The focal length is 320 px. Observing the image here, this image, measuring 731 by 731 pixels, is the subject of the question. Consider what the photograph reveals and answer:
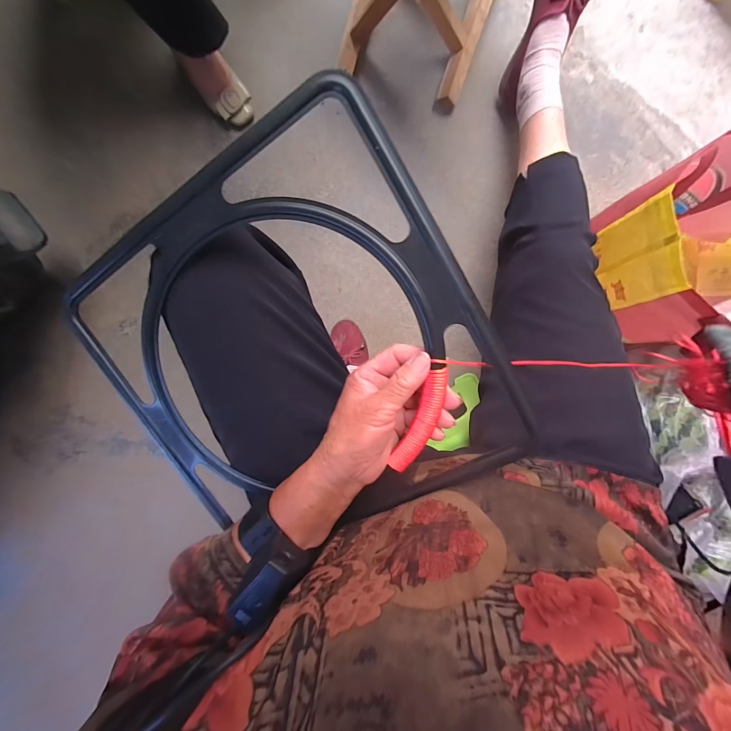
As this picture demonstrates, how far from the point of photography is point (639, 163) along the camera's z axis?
639 mm

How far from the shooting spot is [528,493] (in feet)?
0.87

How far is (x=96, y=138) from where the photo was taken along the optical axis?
0.82 meters

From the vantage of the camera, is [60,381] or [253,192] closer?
[253,192]

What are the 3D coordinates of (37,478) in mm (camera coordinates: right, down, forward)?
(-1031, 355, 1017)

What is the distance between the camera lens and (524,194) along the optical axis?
20.82 inches

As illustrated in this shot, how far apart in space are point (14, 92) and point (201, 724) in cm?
134.5

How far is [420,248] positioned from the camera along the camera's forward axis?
0.791 ft

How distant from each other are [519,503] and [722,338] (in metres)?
0.29

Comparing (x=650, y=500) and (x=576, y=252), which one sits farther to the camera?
(x=576, y=252)

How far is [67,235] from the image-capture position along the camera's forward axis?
0.84m

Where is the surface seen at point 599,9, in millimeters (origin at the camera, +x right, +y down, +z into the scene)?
(456, -695, 631)

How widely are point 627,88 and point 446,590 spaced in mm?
923

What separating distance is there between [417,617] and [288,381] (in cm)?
20.6

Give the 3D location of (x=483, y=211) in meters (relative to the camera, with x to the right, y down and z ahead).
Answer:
(0.249, -0.325, 0.684)

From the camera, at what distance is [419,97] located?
70.1cm

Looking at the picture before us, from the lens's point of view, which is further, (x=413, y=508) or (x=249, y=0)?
(x=249, y=0)

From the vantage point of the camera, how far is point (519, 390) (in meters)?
0.25

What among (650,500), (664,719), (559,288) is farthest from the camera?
(559,288)

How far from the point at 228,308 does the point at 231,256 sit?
0.04m

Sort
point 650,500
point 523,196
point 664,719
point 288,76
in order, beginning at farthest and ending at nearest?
point 288,76 → point 523,196 → point 650,500 → point 664,719

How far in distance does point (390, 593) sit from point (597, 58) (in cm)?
97.0

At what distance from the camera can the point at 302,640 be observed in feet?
0.62
